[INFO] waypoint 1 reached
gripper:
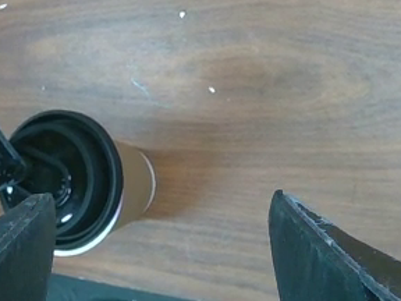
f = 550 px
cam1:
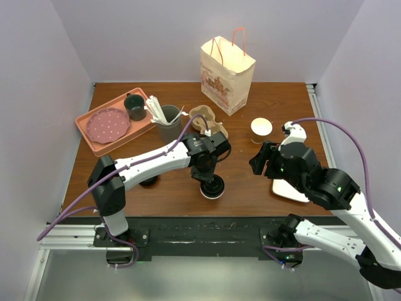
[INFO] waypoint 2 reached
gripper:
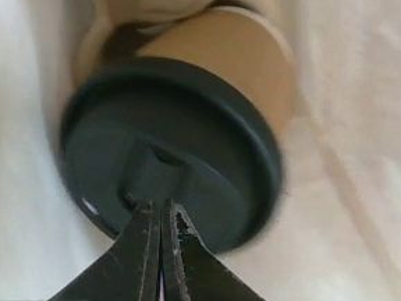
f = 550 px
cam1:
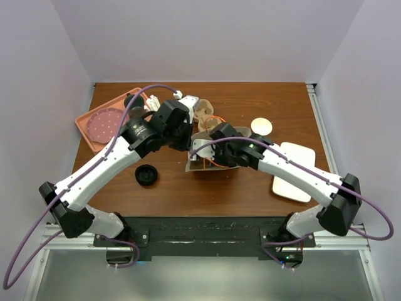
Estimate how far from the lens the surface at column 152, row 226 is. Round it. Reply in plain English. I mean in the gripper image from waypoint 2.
Roughly 5 in.
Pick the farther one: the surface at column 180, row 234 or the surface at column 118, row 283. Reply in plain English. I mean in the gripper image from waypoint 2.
The surface at column 180, row 234 is more distant.
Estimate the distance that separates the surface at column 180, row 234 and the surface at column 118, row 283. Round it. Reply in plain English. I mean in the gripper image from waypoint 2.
1 in
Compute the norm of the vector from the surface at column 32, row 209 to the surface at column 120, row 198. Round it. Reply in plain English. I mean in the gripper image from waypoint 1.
8 in
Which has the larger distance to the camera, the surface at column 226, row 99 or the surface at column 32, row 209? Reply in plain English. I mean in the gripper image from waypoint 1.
The more distant is the surface at column 226, row 99.
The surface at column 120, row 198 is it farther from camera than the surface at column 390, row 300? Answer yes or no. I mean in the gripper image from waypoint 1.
Yes.
